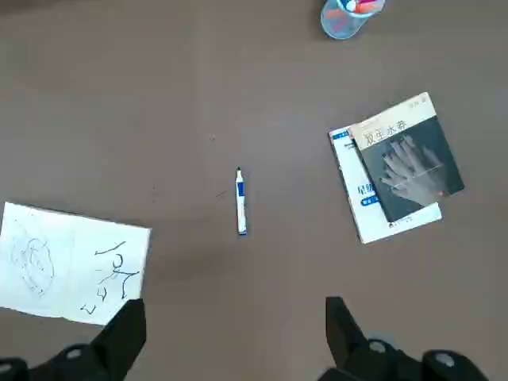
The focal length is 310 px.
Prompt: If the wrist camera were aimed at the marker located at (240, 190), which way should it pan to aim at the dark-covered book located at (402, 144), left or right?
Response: right

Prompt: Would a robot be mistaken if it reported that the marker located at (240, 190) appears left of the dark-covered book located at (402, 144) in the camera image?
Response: no

